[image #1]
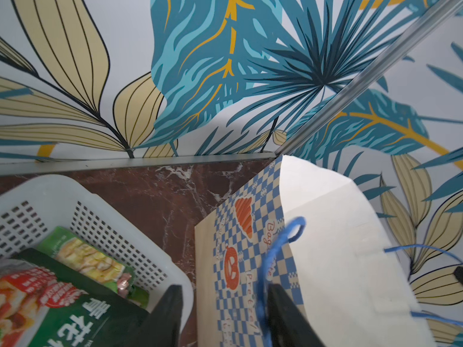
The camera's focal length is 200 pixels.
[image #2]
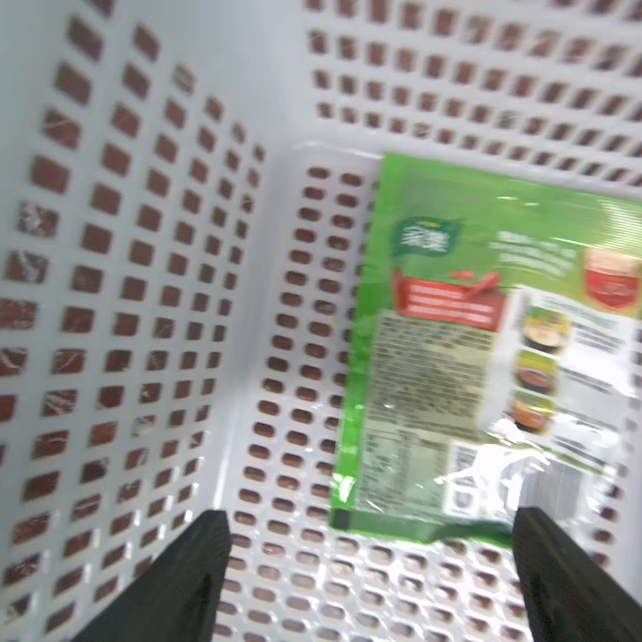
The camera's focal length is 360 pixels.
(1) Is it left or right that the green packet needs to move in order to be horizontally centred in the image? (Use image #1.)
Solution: Right
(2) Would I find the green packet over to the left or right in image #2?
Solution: Right
